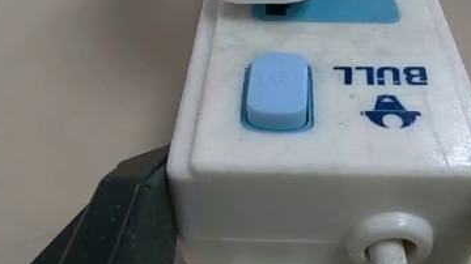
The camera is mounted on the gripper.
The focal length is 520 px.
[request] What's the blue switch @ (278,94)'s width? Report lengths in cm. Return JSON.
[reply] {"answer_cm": 1.1}
